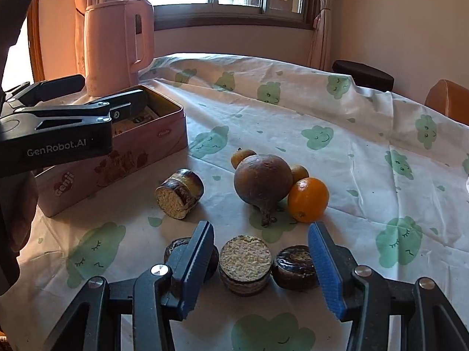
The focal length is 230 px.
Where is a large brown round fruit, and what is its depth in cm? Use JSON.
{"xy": [263, 184], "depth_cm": 17.3}
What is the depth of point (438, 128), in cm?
29.5
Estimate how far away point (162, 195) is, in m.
0.171
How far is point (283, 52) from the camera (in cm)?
184.7
